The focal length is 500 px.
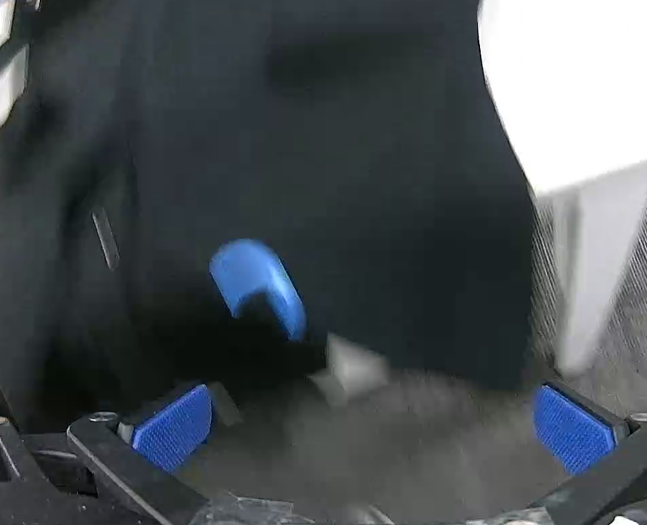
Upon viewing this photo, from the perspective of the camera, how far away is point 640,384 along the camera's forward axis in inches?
28.66

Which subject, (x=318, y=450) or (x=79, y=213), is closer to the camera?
(x=79, y=213)

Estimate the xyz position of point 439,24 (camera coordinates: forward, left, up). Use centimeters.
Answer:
(22.9, -5.6, 12.1)

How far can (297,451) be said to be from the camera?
958 mm

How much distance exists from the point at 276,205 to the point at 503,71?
0.124m

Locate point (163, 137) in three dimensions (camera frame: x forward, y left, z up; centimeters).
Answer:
(27.3, 9.2, 7.1)

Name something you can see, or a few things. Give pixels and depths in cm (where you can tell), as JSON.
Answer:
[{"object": "garment", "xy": [290, 98], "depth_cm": 24.7}, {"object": "counter", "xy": [594, 51]}]

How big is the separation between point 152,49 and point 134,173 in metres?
0.101

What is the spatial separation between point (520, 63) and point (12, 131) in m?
0.368

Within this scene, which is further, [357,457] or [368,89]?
[357,457]

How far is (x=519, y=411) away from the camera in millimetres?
807

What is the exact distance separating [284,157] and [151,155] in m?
0.089

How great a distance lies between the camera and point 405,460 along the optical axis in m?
0.862

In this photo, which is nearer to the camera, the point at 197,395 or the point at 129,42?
the point at 197,395

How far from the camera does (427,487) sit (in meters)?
0.825

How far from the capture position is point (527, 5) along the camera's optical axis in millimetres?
215

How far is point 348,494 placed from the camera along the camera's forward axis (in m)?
0.880

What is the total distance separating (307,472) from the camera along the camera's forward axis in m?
0.932
